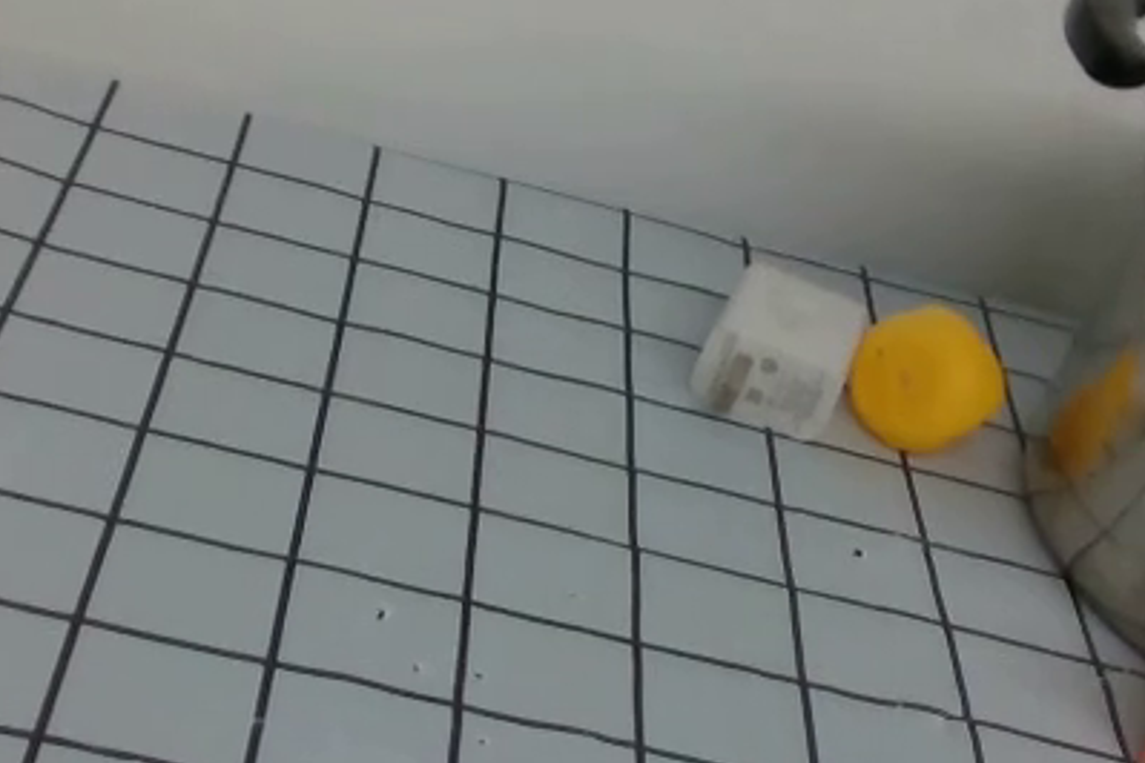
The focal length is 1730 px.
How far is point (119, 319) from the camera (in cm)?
56.4
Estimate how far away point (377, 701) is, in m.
0.459
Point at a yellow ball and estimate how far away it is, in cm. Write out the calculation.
Pixel: (922, 371)
Edges: (863, 419), (982, 339)
Size in pixels = sqrt((982 - 863)**2 + (419 - 339)**2) = 143 px
Actual size ~ 4.8 cm
Depth = focal length * actual size / size in pixels = 1730 * 4.8 / 143 = 58.1 cm
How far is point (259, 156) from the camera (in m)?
0.675
